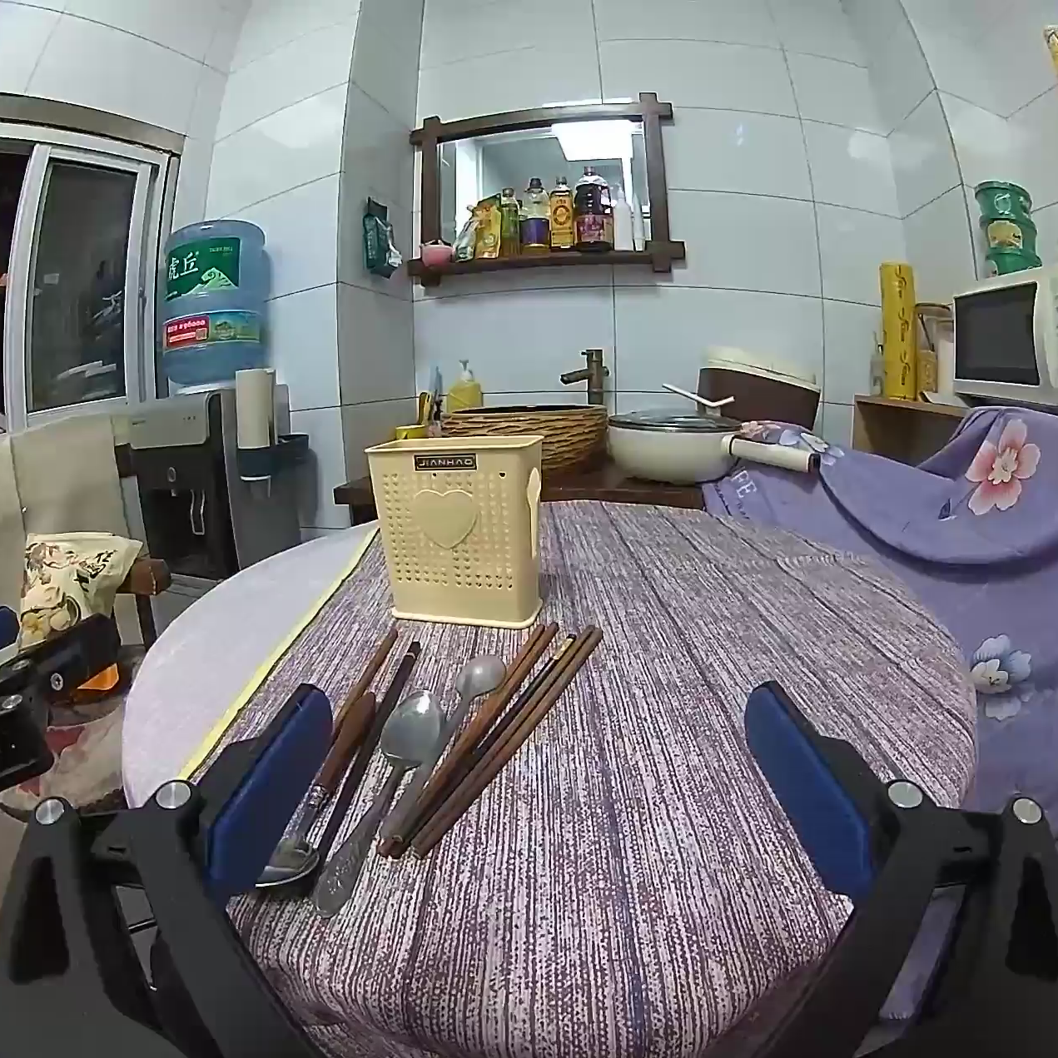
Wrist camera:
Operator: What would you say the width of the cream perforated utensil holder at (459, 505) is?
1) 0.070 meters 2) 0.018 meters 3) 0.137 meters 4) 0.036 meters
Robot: 3
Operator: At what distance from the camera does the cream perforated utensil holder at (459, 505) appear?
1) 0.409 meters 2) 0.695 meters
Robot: 1
